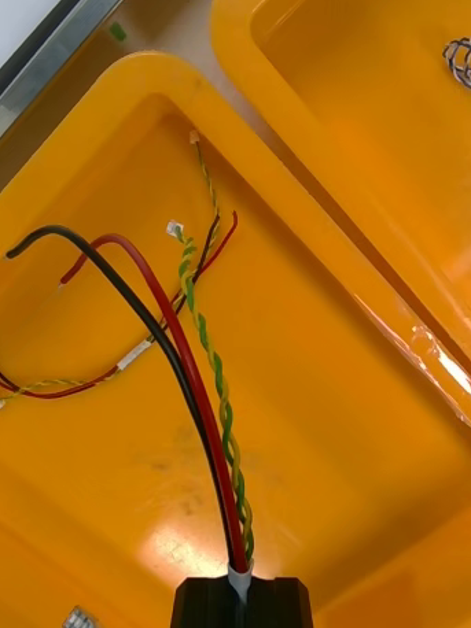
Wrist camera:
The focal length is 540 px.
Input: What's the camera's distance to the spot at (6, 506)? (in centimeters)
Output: 34.6 centimeters
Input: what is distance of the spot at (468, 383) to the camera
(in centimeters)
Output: 24.7 centimeters
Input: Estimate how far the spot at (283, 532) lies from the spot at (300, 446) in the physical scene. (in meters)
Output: 0.068 meters
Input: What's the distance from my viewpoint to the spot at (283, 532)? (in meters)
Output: 0.354 meters
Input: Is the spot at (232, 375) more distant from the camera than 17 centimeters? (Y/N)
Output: Y
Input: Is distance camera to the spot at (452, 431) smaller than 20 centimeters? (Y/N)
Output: N
